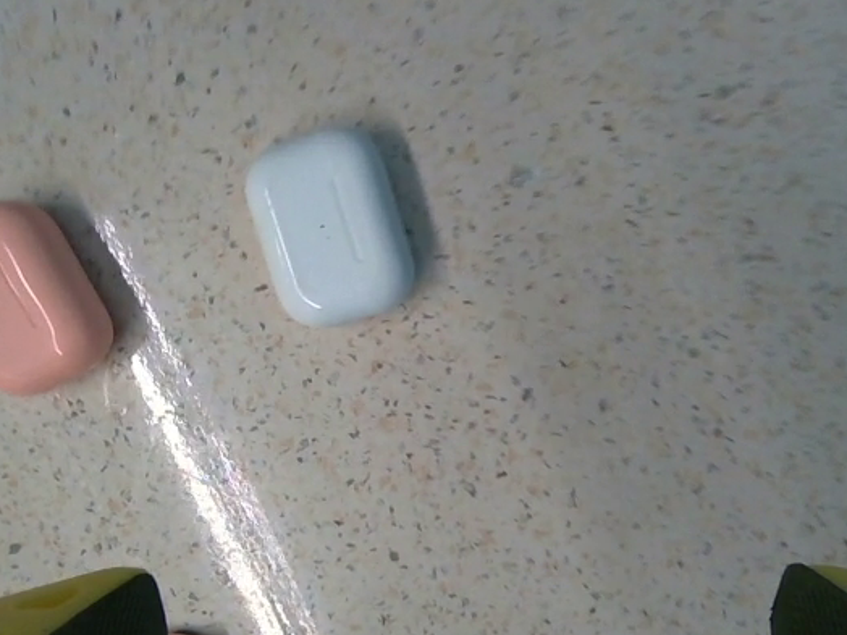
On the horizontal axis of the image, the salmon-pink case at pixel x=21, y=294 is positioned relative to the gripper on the left.
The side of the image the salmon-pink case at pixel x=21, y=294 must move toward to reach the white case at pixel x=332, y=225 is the right.
